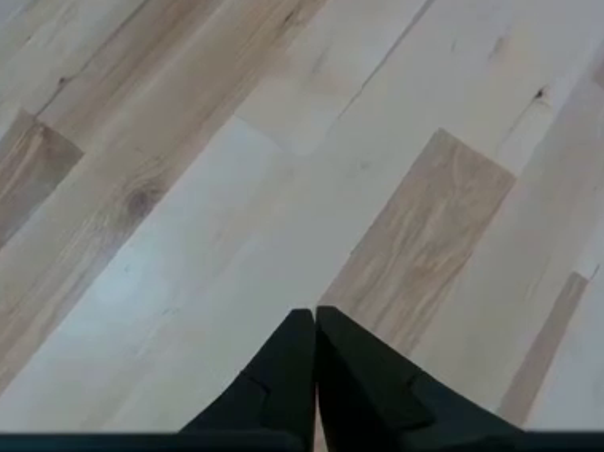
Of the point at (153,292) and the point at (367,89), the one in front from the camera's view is the point at (153,292).
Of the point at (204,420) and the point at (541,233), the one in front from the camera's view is the point at (204,420).
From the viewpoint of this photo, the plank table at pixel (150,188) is twenty-four centimetres away.
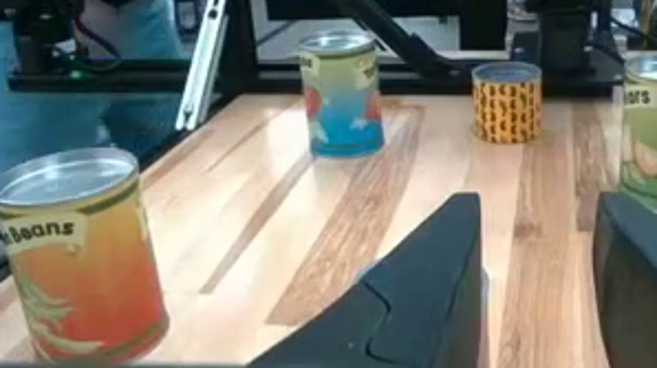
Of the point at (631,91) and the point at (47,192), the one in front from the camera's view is the point at (47,192).
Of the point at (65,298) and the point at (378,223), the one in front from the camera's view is the point at (65,298).
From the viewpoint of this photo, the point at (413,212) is fifty-three centimetres away.
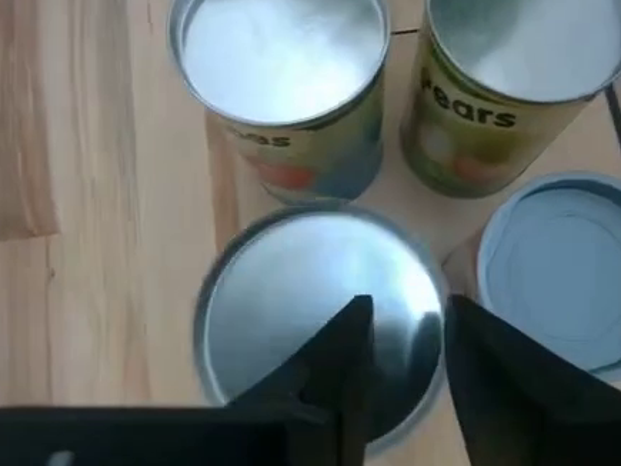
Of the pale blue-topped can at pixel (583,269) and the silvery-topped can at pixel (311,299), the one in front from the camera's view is the silvery-topped can.
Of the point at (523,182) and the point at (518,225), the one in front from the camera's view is the point at (518,225).
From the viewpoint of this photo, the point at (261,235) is twelve centimetres away.
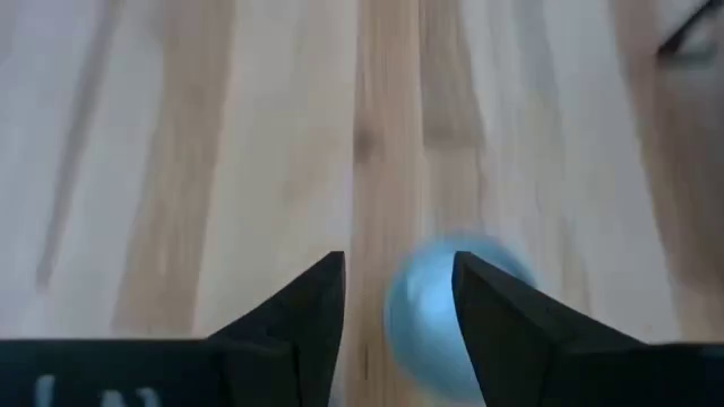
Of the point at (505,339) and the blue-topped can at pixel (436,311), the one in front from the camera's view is the point at (505,339).
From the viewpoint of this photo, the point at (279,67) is twenty-five centimetres away.
